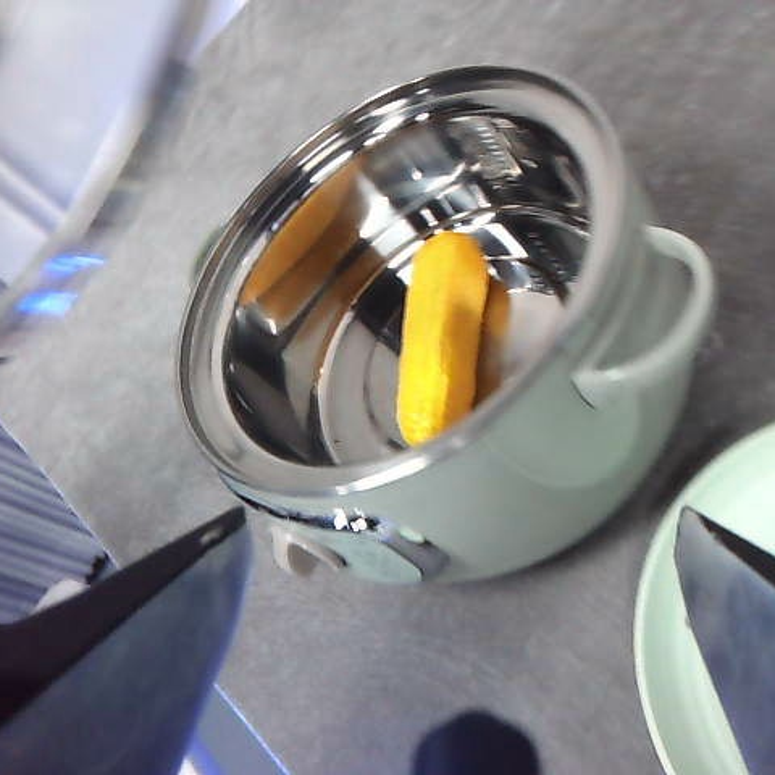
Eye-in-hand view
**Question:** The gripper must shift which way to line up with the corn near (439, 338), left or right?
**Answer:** Left

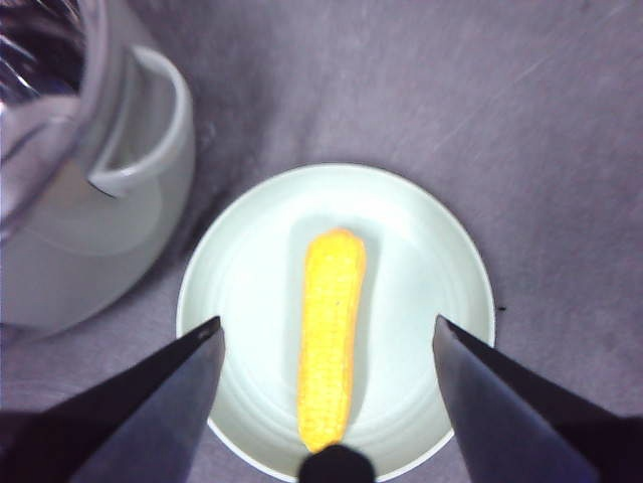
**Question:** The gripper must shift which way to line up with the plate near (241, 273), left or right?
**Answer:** Left

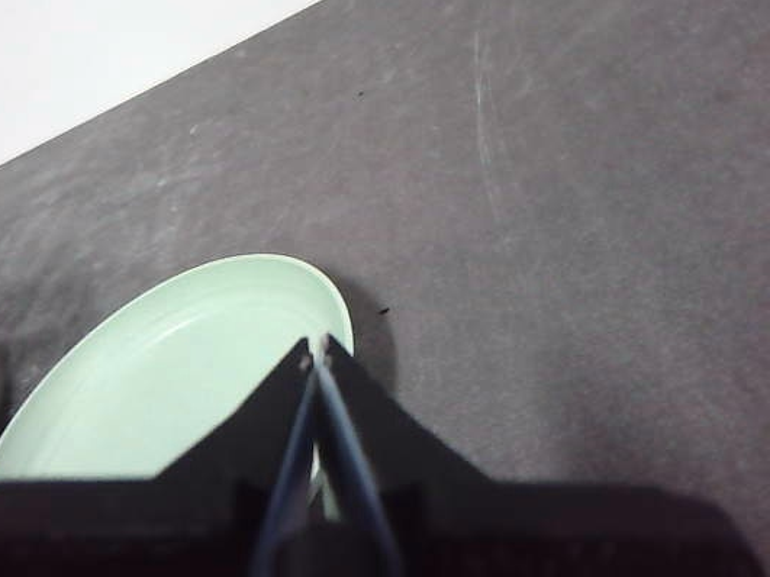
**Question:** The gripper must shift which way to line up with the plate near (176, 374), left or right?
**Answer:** Left

